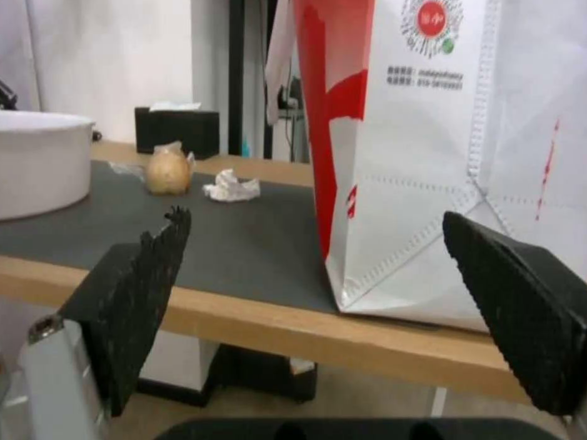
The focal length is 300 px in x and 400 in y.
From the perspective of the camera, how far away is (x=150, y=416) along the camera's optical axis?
3.641 ft

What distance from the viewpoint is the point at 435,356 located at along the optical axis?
0.235 metres

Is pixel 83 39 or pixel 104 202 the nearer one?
pixel 104 202

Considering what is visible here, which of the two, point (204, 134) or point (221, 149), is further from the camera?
point (221, 149)

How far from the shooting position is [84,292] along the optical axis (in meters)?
0.078

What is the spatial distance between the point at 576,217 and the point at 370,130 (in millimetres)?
166

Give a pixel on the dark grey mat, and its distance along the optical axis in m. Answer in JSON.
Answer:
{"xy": [243, 238], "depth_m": 0.409}

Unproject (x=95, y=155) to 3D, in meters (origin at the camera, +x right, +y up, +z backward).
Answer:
(-0.534, 0.132, -0.814)

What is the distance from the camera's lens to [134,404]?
114.4 centimetres

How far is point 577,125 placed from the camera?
227 millimetres

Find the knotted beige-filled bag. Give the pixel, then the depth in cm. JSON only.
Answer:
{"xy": [168, 171], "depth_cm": 53.7}

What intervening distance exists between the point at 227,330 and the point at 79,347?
205 millimetres

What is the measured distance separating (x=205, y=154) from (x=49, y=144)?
459mm

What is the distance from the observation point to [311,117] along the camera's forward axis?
312 millimetres

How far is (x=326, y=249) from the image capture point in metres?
0.300

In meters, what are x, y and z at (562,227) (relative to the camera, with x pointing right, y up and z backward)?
(0.211, -0.004, -0.235)

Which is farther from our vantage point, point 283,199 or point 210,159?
point 210,159

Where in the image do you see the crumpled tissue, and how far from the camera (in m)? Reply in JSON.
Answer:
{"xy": [232, 186], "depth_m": 0.533}

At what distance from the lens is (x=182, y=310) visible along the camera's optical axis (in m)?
0.271

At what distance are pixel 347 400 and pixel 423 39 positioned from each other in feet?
4.042
